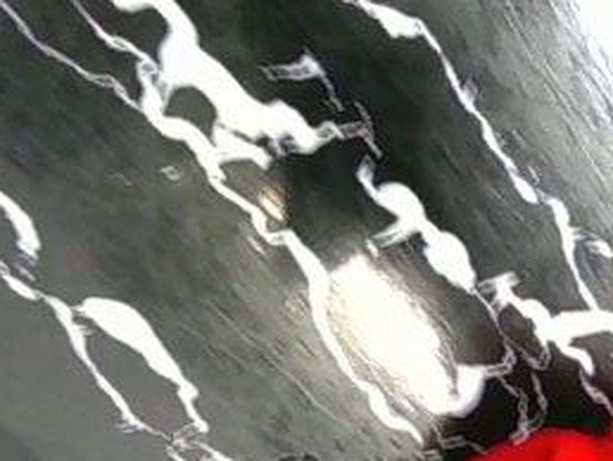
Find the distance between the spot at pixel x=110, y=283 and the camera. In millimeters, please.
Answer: That's 221 mm.
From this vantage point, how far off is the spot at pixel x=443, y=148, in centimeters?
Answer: I'd say 20.5 cm.
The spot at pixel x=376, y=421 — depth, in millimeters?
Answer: Roughly 225 mm.
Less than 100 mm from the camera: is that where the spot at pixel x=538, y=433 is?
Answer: no
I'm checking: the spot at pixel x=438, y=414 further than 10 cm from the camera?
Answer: yes
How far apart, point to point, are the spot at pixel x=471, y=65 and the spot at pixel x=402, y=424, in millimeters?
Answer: They're about 87 mm apart.
